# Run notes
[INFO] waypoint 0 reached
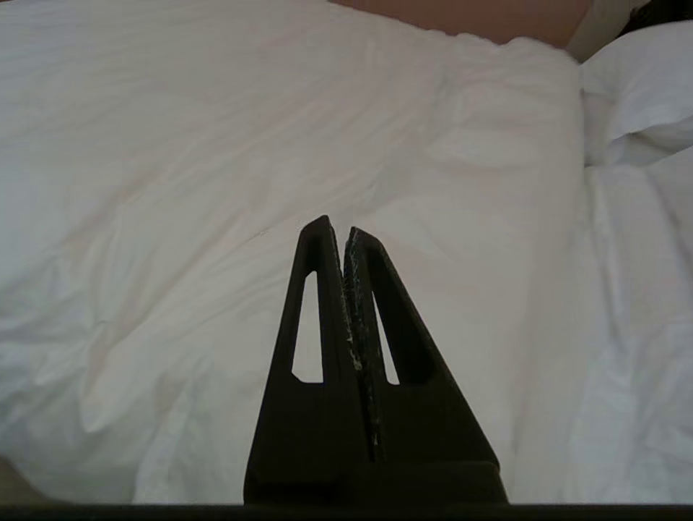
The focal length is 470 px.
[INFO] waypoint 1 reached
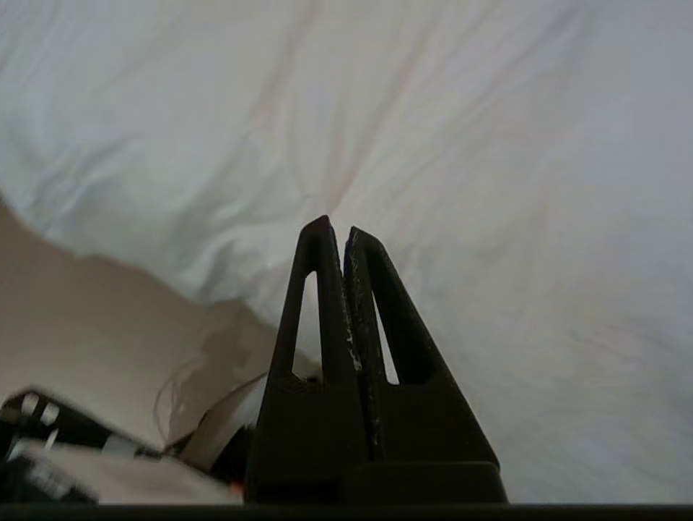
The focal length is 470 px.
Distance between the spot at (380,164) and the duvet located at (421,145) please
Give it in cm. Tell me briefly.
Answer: Around 4.1 centimeters.
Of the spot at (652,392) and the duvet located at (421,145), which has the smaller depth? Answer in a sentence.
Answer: Pretty sure it's the spot at (652,392).
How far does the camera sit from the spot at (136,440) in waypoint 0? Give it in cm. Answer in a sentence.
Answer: It's about 42.8 centimeters away.
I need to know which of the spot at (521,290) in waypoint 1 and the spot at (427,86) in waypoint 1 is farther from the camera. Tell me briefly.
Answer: Farther: the spot at (427,86) in waypoint 1
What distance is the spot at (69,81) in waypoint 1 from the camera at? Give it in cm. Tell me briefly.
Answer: Depth: 72.1 centimeters.
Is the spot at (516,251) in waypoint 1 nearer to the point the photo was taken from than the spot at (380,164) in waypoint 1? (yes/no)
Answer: Yes.
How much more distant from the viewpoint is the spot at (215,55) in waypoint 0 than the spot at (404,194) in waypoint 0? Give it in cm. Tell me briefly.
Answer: Looks like 28.6 centimeters.
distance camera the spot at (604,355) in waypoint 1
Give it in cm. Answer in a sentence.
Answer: That's 32.2 centimeters.
